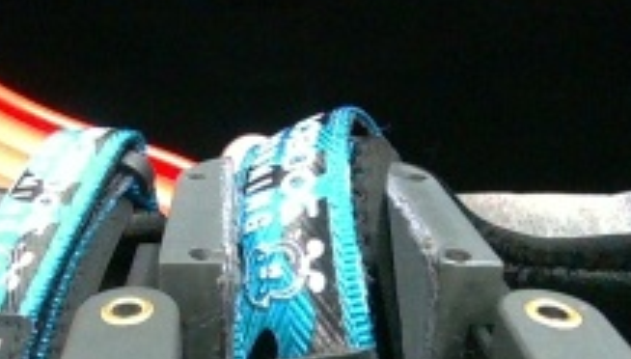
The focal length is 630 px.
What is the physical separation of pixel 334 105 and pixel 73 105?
2.140 feet

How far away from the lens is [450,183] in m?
1.633

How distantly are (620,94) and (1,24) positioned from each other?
56.14 inches

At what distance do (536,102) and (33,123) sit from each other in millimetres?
1364

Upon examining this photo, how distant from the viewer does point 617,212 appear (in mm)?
1660

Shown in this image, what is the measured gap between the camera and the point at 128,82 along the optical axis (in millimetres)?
1485

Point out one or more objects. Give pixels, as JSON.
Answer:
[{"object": "blue patterned strap", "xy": [305, 256]}]

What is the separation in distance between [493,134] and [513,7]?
317 mm

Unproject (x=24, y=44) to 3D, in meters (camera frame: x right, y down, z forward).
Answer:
(-0.702, -0.325, 1.433)

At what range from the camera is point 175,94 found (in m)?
1.500

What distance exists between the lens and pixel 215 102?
151.1 cm

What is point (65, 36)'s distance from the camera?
141.8 centimetres

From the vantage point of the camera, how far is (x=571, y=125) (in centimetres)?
151.7

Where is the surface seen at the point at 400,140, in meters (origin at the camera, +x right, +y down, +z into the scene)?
(0.202, -0.096, 1.559)

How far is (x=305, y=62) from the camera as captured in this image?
4.727 ft
